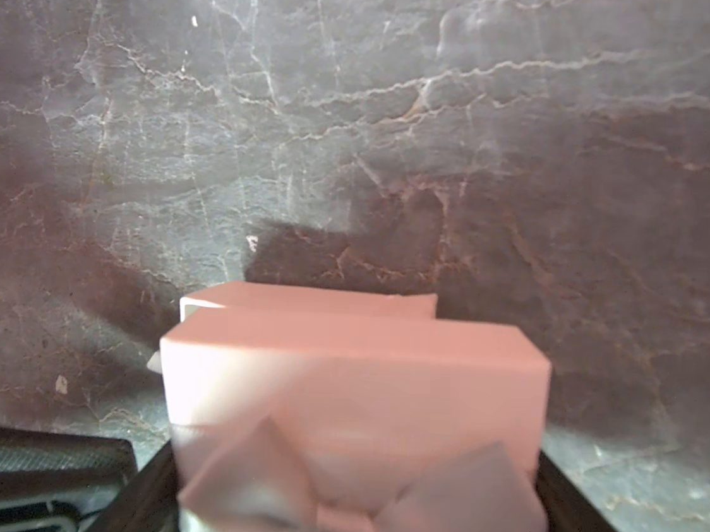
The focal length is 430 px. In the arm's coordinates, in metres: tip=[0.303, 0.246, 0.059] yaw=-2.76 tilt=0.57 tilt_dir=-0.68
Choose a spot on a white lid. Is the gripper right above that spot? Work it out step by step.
White lid: at (354, 375)
Spot straight below the gripper: (344, 464)
Gap right in the picture ≈ 0.007 m
Gap up in the picture ≈ 0.024 m
Picture right, in the arm's axes = (cos(yaw), sin(yaw)) = (cos(-2.76), sin(-2.76)) = (-0.928, -0.372)
Picture up, in the arm's axes = (-sin(yaw), cos(yaw)) = (0.372, -0.928)
Move = gap right × picture right + gap up × picture up = 0.007 × (-0.928, -0.372) + 0.024 × (0.372, -0.928) = (0.002, -0.025) m
Goal = tip + move = (0.303, 0.246) + (0.002, -0.025) = (0.305, 0.221) m
Length of the move = √(0.002² + (-0.025)²) = 0.025 m
Lined up (within 0.02 m)? 0.025 ≥ 0.02, so no
